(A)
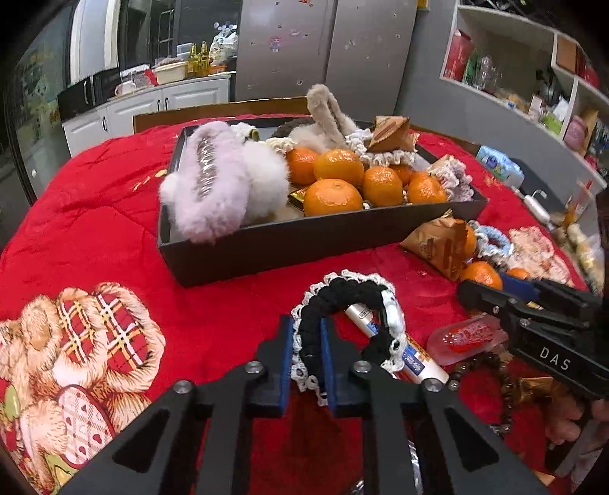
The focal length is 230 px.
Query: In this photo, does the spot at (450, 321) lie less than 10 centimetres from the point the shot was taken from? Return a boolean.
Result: False
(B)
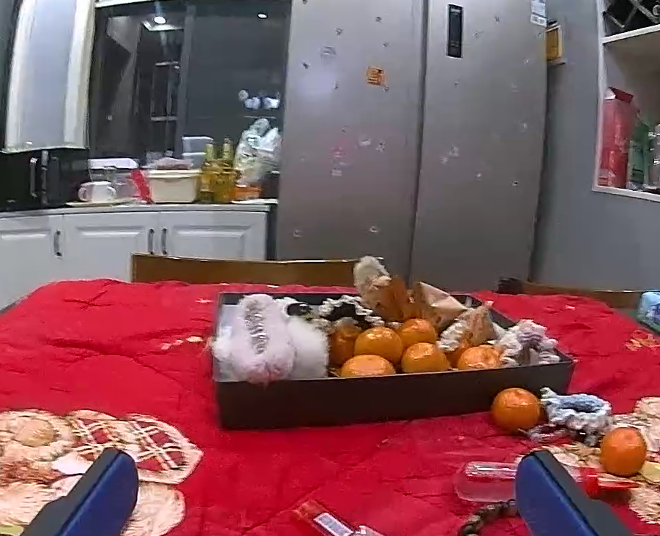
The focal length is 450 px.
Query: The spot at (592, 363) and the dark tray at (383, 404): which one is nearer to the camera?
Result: Looking at the spot at (592, 363) and the dark tray at (383, 404), what sits nearer the lens is the dark tray at (383, 404).
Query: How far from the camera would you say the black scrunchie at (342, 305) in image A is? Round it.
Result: The depth at the black scrunchie at (342, 305) in image A is 13 centimetres.
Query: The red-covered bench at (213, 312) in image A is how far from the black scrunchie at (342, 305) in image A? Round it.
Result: The real-world distance between the black scrunchie at (342, 305) in image A and the red-covered bench at (213, 312) in image A is approximately 8 centimetres.
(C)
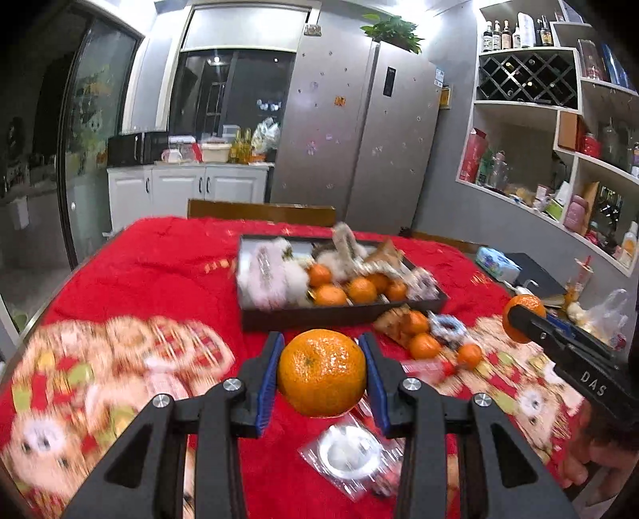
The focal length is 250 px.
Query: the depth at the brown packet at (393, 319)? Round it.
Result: Seen from the camera, the brown packet at (393, 319) lies at a depth of 30 centimetres.
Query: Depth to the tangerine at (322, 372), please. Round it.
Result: The tangerine at (322, 372) is at a depth of 9 centimetres.
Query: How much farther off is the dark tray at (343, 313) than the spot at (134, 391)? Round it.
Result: The extra depth of the dark tray at (343, 313) over the spot at (134, 391) is 14 centimetres.
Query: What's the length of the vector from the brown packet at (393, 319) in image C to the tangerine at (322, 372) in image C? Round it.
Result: Going straight from the brown packet at (393, 319) in image C to the tangerine at (322, 372) in image C covers 23 centimetres.
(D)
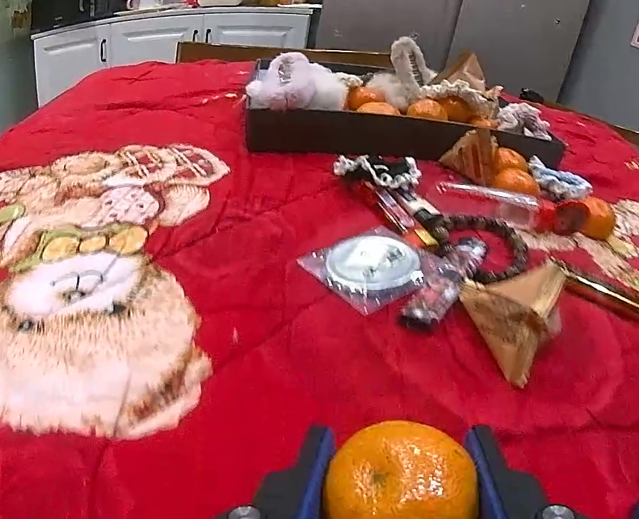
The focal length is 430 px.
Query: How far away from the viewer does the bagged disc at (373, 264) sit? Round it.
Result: The photo places the bagged disc at (373, 264) at a depth of 23 centimetres.
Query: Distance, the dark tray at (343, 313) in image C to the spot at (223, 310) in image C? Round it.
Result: The straight-line distance between the dark tray at (343, 313) in image C and the spot at (223, 310) in image C is 16 centimetres.
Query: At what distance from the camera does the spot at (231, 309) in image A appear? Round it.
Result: The spot at (231, 309) in image A lies at roughly 13 centimetres from the camera.
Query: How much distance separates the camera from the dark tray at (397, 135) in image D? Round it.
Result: The dark tray at (397, 135) in image D is at a depth of 36 centimetres.
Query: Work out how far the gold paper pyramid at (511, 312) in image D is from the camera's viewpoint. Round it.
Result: The depth at the gold paper pyramid at (511, 312) in image D is 18 centimetres.
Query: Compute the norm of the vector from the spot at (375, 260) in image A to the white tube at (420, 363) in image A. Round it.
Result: The spot at (375, 260) in image A and the white tube at (420, 363) in image A are 8 centimetres apart.
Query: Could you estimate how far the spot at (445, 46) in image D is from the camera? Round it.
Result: The spot at (445, 46) in image D sits 130 centimetres from the camera.
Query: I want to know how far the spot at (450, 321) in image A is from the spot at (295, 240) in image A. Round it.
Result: Taking depth into account, the spot at (450, 321) in image A and the spot at (295, 240) in image A are 12 centimetres apart.
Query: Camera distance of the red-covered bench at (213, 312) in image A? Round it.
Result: The depth of the red-covered bench at (213, 312) in image A is 13 centimetres.
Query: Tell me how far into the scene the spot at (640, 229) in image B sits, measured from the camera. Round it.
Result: The distance from the camera to the spot at (640, 229) in image B is 104 centimetres.
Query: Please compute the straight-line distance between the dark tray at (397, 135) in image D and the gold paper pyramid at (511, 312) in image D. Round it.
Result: The distance of the dark tray at (397, 135) in image D from the gold paper pyramid at (511, 312) in image D is about 23 centimetres.
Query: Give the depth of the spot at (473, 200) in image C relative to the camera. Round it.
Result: From the lens, the spot at (473, 200) in image C is about 106 centimetres away.
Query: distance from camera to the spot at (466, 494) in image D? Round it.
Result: The distance from the camera to the spot at (466, 494) in image D comes out to 8 centimetres.
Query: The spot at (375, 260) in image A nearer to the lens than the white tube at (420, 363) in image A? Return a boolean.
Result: False
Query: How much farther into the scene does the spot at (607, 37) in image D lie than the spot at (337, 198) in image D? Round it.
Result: The camera's distance to the spot at (607, 37) in image D is greater than its distance to the spot at (337, 198) in image D by 80 centimetres.
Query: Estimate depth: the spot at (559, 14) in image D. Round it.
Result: The depth at the spot at (559, 14) in image D is 116 centimetres.
